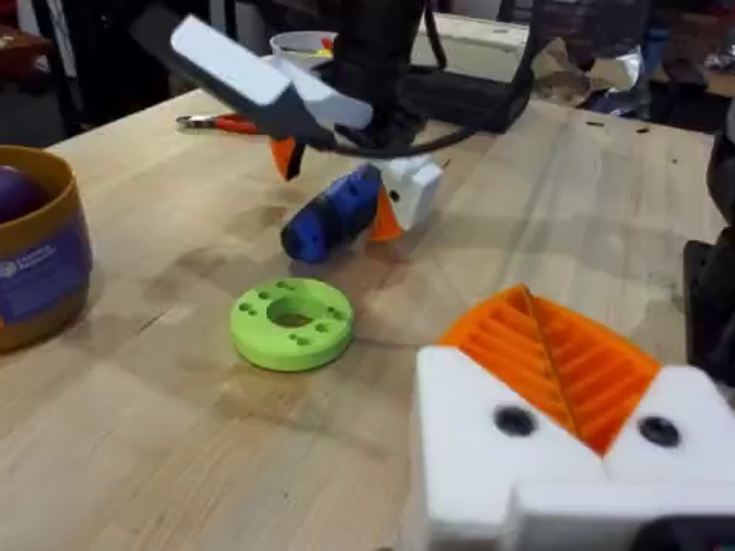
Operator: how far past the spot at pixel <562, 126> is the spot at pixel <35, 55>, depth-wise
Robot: 0.562 metres
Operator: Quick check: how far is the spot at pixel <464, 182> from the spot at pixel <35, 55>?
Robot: 1.257 metres
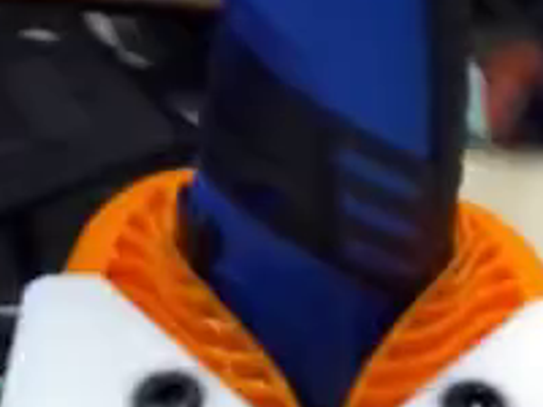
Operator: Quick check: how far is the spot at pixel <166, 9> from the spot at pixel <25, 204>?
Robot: 0.646 metres
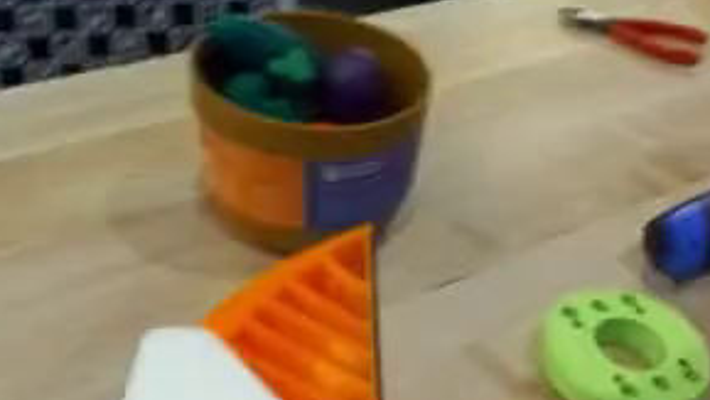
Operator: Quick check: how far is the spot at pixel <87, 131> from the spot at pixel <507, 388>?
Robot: 0.337 metres
